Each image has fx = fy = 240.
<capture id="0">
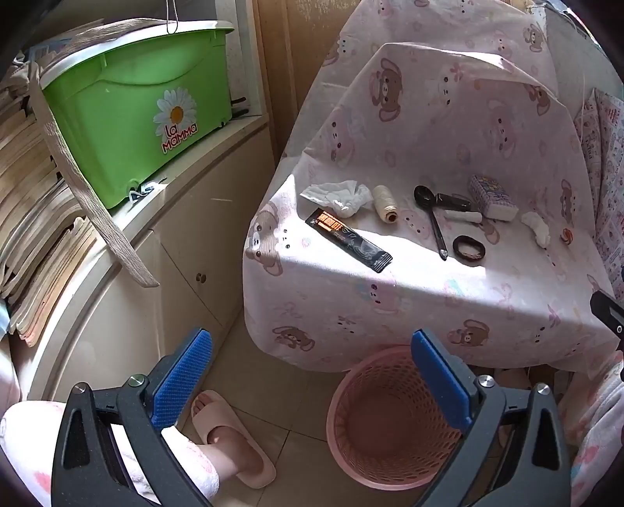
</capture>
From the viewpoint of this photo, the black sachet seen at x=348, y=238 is 23.2 centimeters away.
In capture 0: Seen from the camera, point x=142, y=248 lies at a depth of 30.5 centimeters.
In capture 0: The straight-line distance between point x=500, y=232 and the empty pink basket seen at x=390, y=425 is 46.9 centimeters.
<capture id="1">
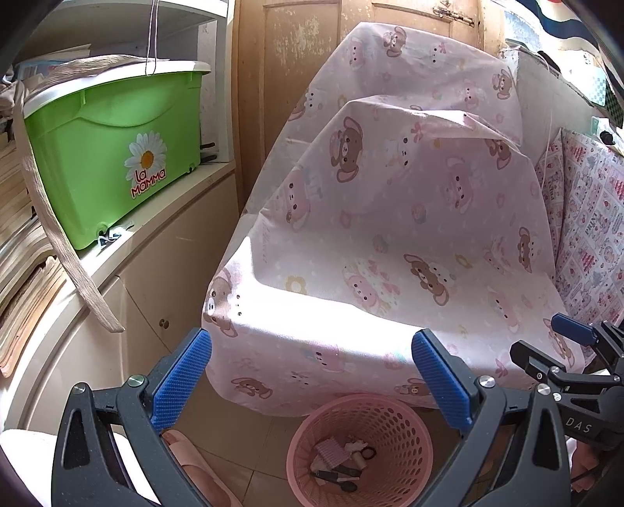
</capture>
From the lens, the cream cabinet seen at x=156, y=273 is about 39.3 centimeters away.
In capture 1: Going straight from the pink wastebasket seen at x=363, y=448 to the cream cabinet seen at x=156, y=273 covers 60.7 centimeters.
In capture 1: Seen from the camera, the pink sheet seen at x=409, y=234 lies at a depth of 35.2 centimeters.
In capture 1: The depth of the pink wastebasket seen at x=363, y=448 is 44.1 centimeters.
